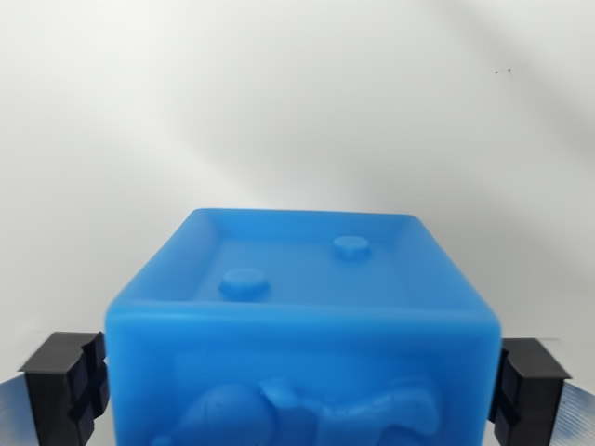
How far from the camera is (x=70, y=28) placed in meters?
0.101

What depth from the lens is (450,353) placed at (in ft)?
0.225

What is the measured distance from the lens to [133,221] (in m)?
0.113

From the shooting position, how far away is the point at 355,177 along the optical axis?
0.110 meters

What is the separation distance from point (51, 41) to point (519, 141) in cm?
10.5

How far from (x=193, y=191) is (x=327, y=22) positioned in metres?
0.048

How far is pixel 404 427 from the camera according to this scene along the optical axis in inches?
2.78

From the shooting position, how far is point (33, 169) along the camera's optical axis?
4.29 inches

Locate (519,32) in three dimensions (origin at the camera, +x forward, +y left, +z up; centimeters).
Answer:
(10.1, -4.6, 4.1)

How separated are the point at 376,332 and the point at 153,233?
0.218ft

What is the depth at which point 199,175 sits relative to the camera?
11.0 centimetres

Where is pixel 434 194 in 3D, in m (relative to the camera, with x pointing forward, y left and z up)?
(0.111, -0.031, 0.007)

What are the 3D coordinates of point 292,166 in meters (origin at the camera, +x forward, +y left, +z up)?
(0.109, 0.003, 0.013)

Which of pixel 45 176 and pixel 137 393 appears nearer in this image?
pixel 137 393

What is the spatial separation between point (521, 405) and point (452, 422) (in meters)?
0.025

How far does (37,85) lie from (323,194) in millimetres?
67

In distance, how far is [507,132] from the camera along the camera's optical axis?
4.23 inches

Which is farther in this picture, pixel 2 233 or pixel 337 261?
pixel 2 233

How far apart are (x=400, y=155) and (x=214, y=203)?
4.5 centimetres

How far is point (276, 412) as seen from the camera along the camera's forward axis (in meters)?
0.069

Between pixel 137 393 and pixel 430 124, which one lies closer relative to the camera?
pixel 137 393
